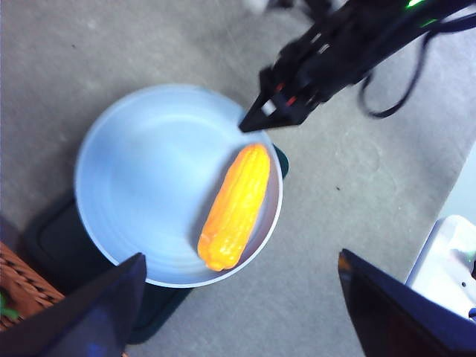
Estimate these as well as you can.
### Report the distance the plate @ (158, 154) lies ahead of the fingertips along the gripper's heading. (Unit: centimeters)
26.9 cm

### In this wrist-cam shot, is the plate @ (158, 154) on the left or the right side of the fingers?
left

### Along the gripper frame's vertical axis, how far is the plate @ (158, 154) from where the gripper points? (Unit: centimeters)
3.8 cm down

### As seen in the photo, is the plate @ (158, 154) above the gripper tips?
yes

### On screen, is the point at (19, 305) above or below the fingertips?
below

